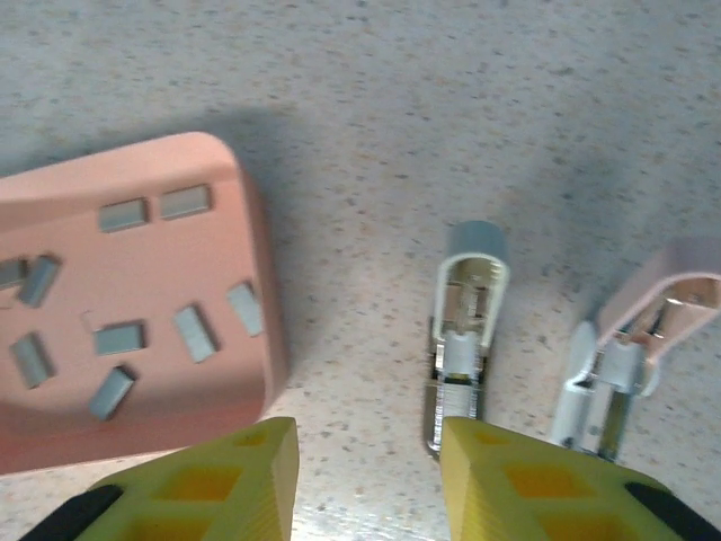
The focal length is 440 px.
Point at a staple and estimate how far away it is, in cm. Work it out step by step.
Pixel: (43, 273)
Edges: (27, 303), (51, 257)
Span in the image = sqrt((51 - 27)^2 + (303 - 257)^2) = 52 px
True span: about 2.9 cm
Distance = focal length * true span / span in the image = 440 * 2.9 / 52 = 24.5 cm
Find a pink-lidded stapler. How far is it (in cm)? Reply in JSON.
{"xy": [669, 299], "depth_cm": 14.2}
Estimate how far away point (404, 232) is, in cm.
21.5
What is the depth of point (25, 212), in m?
0.229
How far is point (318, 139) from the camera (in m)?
0.225
